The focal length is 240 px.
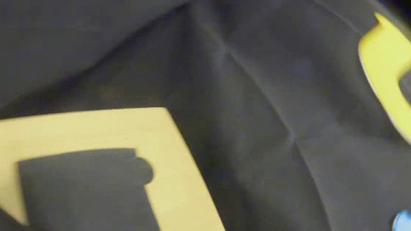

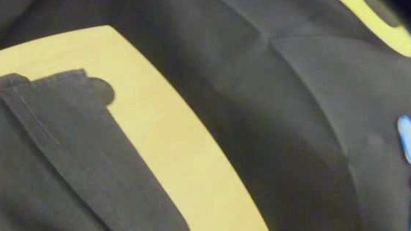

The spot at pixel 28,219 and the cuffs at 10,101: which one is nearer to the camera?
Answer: The spot at pixel 28,219
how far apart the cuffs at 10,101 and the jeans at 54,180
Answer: 145 millimeters
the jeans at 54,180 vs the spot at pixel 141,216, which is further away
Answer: The spot at pixel 141,216
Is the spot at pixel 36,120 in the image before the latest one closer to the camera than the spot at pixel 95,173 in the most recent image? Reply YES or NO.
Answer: NO
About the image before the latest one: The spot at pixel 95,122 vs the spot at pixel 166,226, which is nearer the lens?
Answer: The spot at pixel 166,226
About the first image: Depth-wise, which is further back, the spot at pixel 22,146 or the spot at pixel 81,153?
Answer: The spot at pixel 81,153
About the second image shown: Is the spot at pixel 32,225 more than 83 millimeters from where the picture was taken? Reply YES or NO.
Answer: YES
